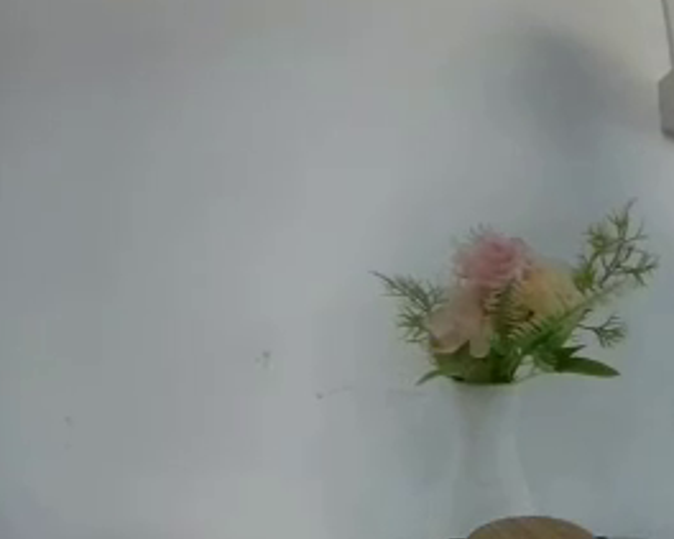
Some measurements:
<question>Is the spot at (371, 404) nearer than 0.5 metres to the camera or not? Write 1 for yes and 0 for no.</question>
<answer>1</answer>
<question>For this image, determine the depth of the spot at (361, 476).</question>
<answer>36.7 centimetres from the camera.</answer>
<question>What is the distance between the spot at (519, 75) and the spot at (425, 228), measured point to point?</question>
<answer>My estimate is 22.9 centimetres.</answer>
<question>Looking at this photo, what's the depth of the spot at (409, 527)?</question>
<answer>The spot at (409, 527) sits about 35.0 centimetres away.</answer>
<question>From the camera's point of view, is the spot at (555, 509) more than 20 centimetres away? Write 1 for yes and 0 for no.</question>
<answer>1</answer>
